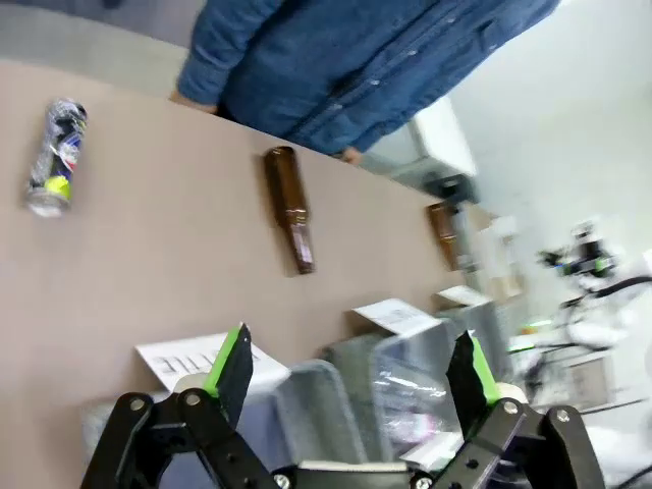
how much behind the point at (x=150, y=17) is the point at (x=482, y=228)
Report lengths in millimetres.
633

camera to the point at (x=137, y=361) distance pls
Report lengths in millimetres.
344

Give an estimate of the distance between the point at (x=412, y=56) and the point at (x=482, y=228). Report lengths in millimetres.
1815

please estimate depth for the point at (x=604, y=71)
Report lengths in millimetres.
2179

